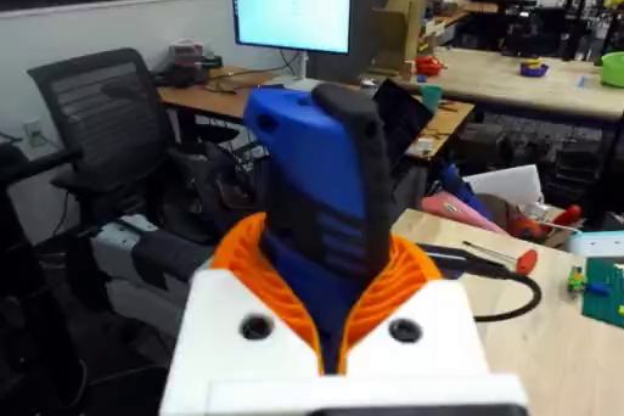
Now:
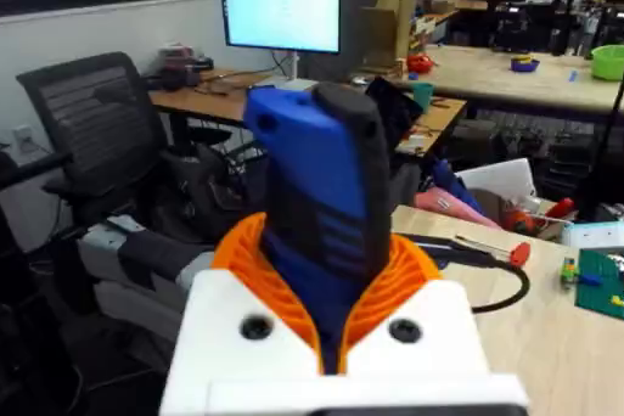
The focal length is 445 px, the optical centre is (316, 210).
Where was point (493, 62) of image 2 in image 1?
[502, 66]
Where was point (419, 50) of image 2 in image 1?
[428, 52]
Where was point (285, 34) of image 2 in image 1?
[294, 34]
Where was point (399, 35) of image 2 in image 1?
[409, 37]
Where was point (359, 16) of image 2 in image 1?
[369, 17]
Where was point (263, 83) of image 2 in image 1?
[272, 82]
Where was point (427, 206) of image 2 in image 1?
[434, 210]
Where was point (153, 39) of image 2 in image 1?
[163, 36]
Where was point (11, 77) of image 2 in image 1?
[23, 71]
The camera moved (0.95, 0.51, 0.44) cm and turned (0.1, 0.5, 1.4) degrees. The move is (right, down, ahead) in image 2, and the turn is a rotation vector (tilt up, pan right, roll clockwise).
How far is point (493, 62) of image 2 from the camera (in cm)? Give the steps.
In image 1: (502, 66)
Lens distortion: small
Without the rotation = (502, 66) rotated by (-0.1, -0.5, -1.4) degrees = (494, 63)
Disparity in x = 494 − 493 = 1 px, too small to triangulate
Depth ≈ 235.5 cm
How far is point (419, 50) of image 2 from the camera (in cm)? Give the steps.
In image 1: (428, 52)
Lens distortion: small
Without the rotation = (428, 52) rotated by (-0.1, -0.5, -1.4) degrees = (420, 51)
Disparity in x = 420 − 419 = 1 px, too small to triangulate
Depth ≈ 253.0 cm
